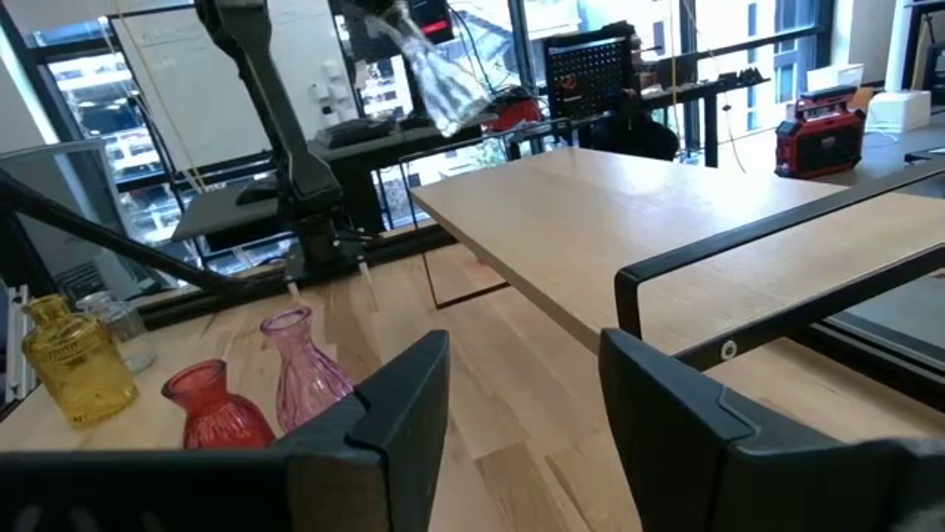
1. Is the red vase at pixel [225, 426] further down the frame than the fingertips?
Yes.
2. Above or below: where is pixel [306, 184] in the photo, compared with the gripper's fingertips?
Above.
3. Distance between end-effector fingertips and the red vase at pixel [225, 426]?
26.4 cm.
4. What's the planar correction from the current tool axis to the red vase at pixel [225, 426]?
17.0 cm left, 14.0 cm down.
